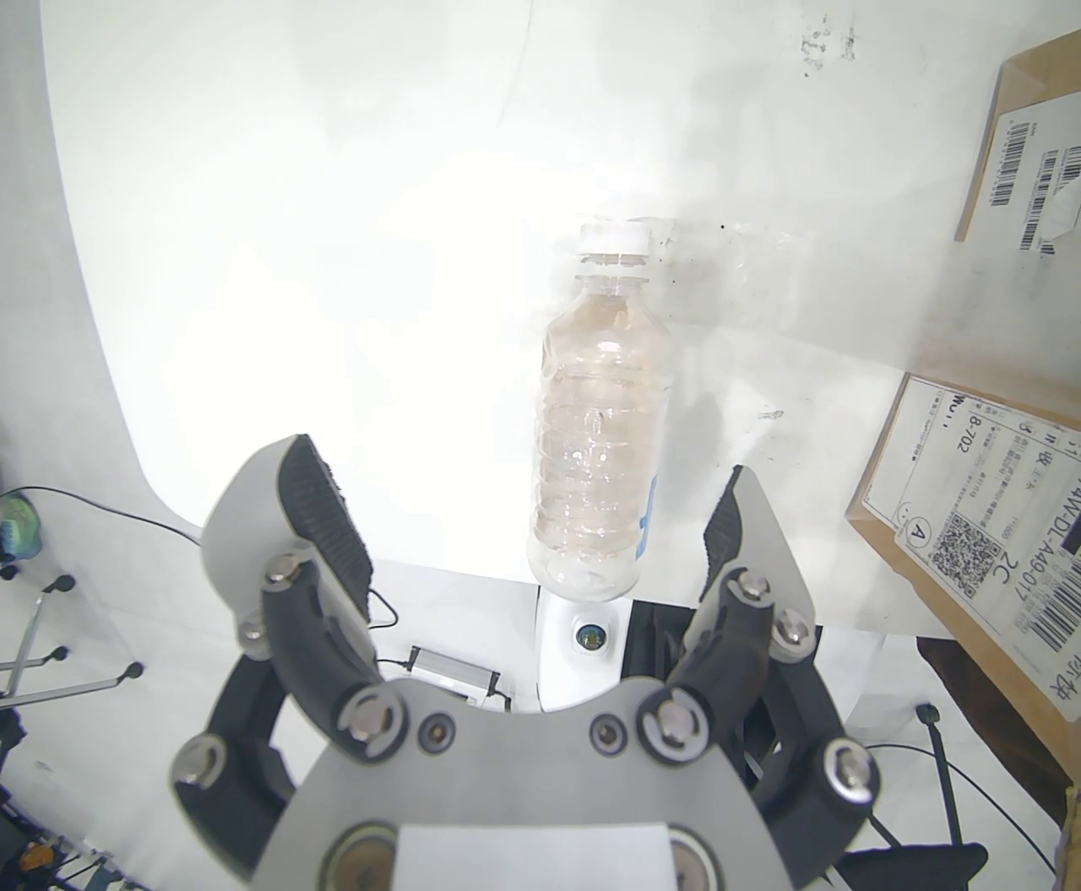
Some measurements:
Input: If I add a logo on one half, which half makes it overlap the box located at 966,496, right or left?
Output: right
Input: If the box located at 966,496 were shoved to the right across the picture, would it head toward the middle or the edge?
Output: the edge
